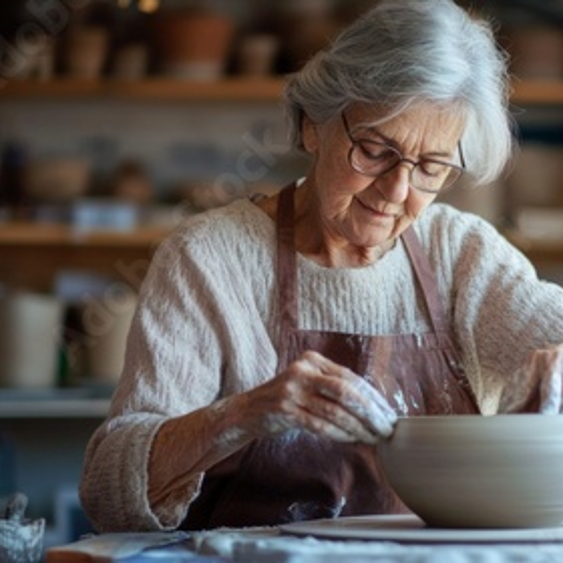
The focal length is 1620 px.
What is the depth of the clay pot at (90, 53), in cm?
492.2
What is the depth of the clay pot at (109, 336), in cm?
486.3
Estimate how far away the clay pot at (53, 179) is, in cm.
492.2
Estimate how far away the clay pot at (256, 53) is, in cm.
501.6
